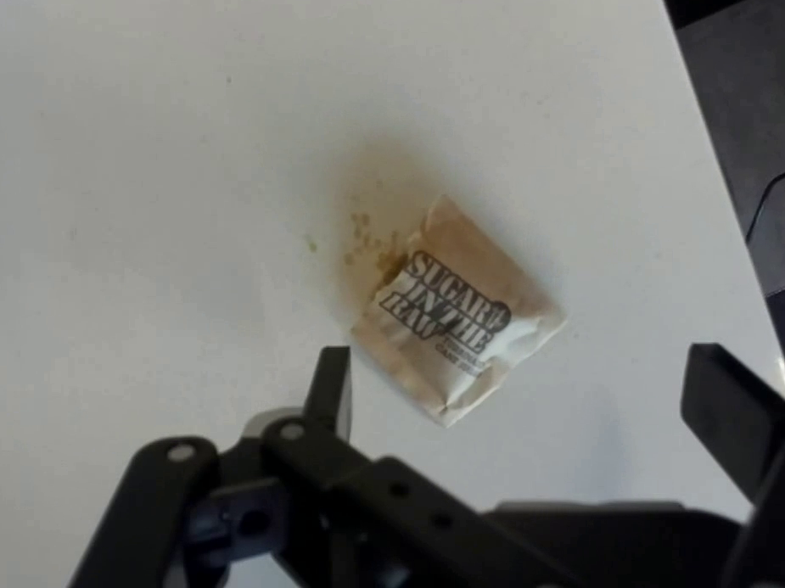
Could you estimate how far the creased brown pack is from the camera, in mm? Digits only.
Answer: 173
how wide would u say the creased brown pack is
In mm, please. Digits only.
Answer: 47
